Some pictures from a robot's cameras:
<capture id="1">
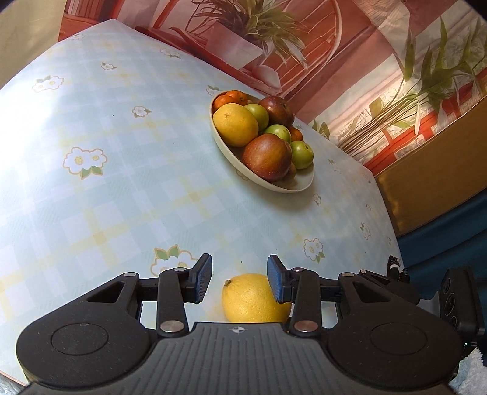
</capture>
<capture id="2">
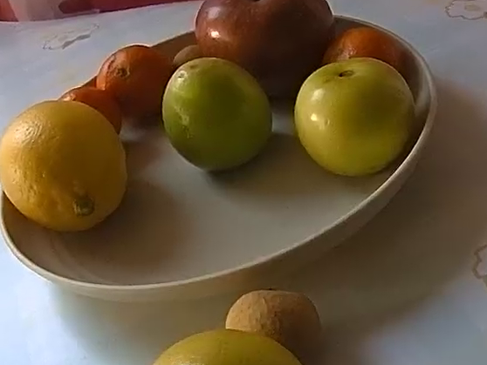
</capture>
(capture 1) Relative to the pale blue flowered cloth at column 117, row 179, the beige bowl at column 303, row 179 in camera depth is farther.
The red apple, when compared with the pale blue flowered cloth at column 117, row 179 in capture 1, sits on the right.
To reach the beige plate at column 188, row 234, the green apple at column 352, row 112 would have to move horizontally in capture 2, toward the left.
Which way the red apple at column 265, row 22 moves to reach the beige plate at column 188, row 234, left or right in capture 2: left.
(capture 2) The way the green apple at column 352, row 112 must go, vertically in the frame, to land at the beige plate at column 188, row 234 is down.
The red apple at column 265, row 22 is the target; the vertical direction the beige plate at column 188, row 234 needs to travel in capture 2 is up.
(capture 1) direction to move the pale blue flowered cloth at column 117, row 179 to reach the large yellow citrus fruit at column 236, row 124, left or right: right
